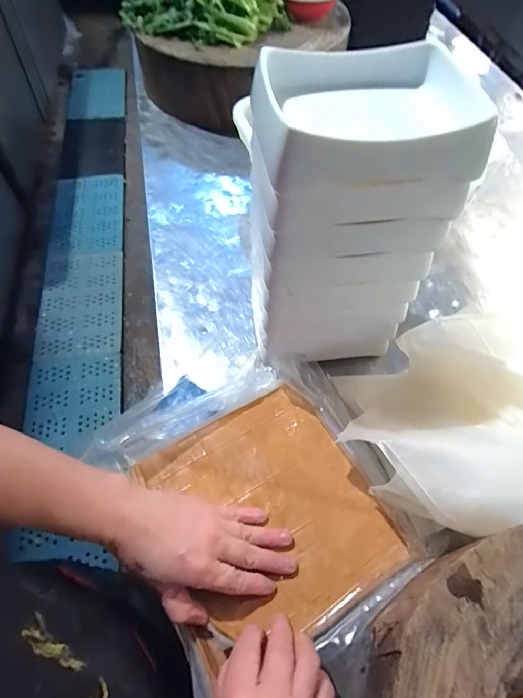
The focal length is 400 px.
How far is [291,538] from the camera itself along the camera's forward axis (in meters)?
0.382

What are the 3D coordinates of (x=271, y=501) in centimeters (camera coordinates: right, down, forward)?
(1.0, 15.1, 40.4)

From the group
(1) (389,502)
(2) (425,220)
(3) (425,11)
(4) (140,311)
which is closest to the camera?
(2) (425,220)

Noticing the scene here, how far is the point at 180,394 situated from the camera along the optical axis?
46.5 cm

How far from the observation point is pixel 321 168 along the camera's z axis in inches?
10.44

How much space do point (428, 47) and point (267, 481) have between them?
1.329ft

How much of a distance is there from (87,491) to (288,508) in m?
0.190

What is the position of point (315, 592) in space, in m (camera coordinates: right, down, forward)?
(0.049, 0.219, 0.365)

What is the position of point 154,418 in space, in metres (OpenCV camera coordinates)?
(-0.107, 0.069, 0.404)

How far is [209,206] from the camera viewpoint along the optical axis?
25.37 inches

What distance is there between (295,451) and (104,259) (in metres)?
1.402

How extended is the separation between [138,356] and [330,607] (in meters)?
1.163

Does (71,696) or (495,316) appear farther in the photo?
(495,316)

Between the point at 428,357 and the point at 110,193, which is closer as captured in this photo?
the point at 428,357

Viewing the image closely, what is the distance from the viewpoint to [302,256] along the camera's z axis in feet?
1.105

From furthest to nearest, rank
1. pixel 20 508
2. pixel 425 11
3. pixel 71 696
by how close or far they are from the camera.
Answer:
pixel 425 11 > pixel 20 508 > pixel 71 696

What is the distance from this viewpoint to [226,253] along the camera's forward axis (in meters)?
0.592

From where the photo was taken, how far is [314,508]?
0.401 metres

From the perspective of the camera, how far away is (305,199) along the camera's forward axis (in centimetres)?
28.6

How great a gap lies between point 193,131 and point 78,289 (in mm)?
962

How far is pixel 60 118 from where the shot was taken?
201.3 cm

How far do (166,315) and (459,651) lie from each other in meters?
0.437
